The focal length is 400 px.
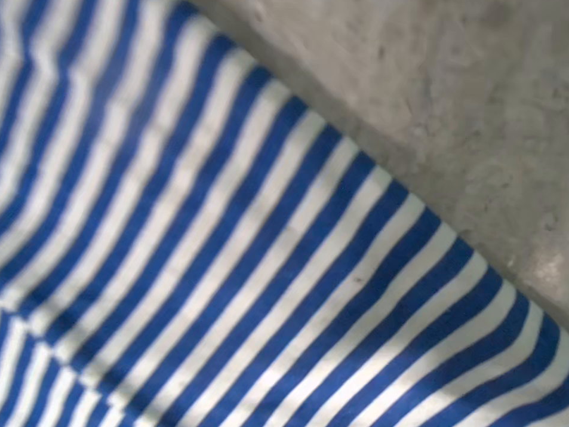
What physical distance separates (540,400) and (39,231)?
137 mm

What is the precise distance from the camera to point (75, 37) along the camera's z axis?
103mm

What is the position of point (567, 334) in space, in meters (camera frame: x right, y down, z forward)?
(0.067, 0.027, 0.085)

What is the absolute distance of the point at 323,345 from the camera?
0.108 m

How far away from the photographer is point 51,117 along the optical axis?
0.362 ft

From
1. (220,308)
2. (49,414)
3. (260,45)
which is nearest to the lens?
(260,45)

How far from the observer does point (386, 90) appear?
3.44 inches

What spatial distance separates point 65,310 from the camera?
12.5 centimetres

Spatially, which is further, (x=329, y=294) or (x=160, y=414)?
(x=160, y=414)

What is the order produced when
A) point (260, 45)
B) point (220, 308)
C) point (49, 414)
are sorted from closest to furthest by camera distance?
point (260, 45), point (220, 308), point (49, 414)

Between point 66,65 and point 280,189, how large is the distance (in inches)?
2.25

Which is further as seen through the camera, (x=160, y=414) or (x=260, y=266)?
(x=160, y=414)

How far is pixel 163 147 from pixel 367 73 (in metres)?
0.051

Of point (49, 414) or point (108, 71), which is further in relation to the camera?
point (49, 414)

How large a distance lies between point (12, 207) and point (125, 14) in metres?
0.059

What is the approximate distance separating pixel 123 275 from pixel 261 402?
0.052 meters

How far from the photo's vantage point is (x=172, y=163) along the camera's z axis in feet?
0.339

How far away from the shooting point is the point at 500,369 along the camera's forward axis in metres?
0.092

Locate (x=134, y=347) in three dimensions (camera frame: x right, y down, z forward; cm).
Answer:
(-4.3, 3.7, 12.5)

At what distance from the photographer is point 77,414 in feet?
0.495

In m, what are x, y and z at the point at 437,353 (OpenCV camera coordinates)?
(0.040, 0.034, 0.097)

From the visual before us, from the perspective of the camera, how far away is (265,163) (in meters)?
0.096
